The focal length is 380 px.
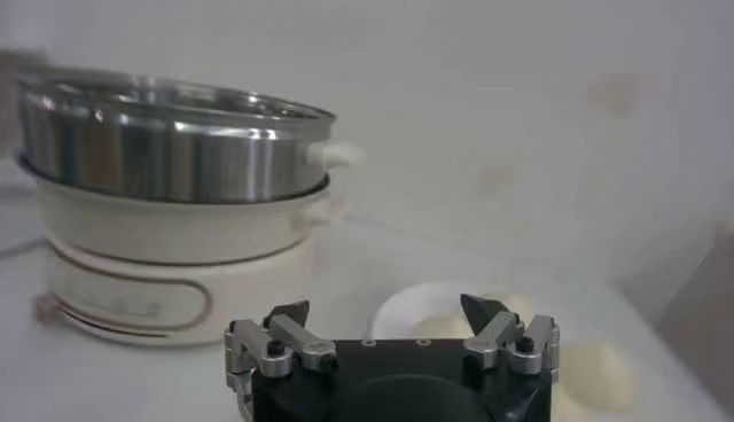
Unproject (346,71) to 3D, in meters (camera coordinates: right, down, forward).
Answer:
(-0.041, -0.263, 0.678)

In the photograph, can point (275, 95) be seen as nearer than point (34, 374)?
No

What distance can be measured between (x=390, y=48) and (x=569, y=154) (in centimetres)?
35.0

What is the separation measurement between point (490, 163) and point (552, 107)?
0.425 ft

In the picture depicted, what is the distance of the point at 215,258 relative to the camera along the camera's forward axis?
0.29 m

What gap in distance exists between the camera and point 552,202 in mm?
648

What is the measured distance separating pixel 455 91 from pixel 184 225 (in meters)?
0.51

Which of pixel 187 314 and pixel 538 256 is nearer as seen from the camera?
pixel 187 314

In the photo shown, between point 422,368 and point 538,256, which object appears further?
point 538,256

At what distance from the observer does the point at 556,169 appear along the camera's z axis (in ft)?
2.07

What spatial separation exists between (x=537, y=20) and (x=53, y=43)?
93.0 cm

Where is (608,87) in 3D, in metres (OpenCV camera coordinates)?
(0.371, -0.203, 0.582)

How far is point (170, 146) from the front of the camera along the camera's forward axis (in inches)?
9.94

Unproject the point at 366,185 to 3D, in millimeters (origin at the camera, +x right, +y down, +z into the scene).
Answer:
(-7, -62, 713)

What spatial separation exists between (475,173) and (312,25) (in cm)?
39.2

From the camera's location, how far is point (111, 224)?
26.8 cm

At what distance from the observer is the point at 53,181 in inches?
10.28

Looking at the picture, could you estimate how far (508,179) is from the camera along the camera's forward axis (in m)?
0.65

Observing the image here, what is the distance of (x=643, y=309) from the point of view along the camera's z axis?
0.66 m

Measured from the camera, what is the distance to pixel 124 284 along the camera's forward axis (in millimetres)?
283

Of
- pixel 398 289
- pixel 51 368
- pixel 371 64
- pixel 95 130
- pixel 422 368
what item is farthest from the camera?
pixel 371 64

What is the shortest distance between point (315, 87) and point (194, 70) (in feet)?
0.82

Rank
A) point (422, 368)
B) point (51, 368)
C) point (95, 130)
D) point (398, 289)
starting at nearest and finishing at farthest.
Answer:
point (422, 368), point (95, 130), point (51, 368), point (398, 289)
